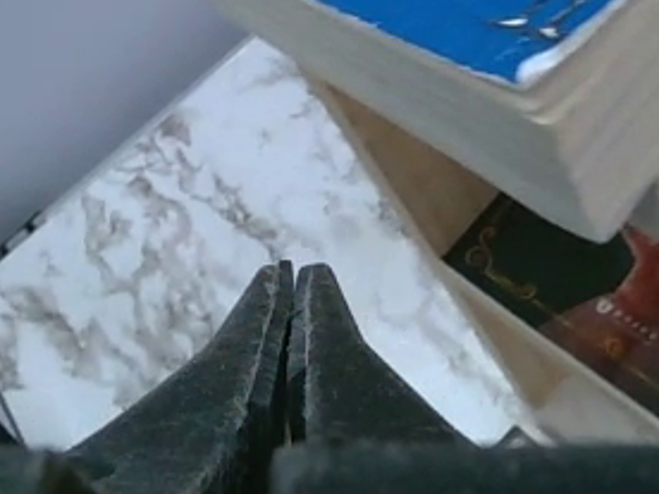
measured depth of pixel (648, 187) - 11.9 centimetres
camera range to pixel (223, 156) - 73.7 centimetres
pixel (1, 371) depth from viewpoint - 72.5 centimetres
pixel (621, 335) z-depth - 33.8 centimetres
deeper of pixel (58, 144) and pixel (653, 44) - pixel (58, 144)
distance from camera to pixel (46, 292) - 74.3 centimetres
